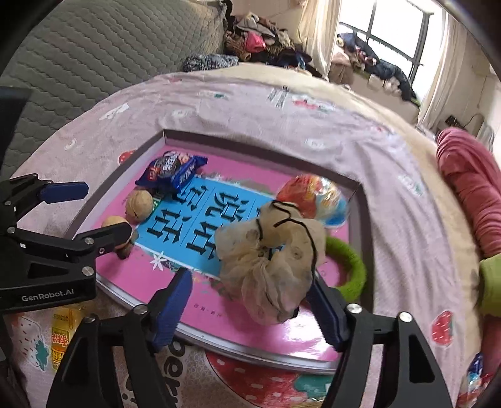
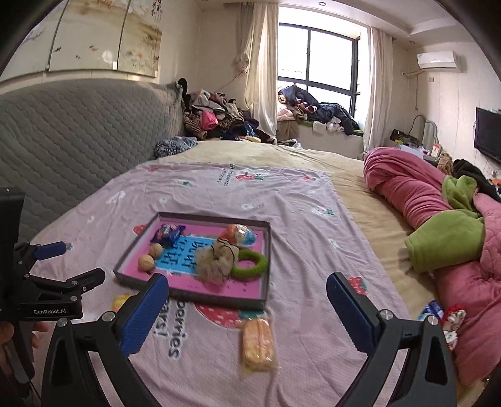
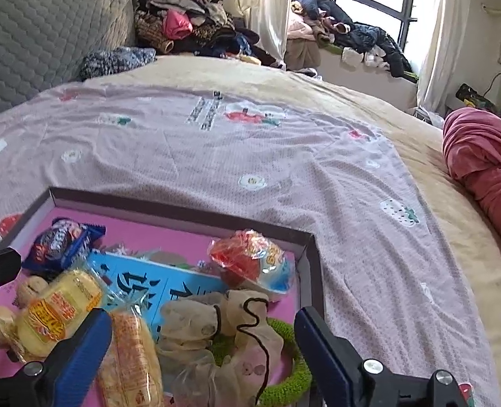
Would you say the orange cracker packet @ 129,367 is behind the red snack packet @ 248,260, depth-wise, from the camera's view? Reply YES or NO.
NO
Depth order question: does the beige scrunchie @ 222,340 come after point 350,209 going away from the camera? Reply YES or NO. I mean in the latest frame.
NO
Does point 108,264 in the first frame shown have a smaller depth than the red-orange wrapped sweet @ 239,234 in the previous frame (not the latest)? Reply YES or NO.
YES
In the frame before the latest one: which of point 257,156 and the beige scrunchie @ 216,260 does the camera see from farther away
point 257,156
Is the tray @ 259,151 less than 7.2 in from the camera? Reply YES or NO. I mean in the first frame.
NO
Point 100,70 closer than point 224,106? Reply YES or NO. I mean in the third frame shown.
NO
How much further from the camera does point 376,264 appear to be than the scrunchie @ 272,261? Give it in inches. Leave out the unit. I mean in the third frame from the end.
2.8
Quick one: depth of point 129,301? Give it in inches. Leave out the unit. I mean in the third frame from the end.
5.4
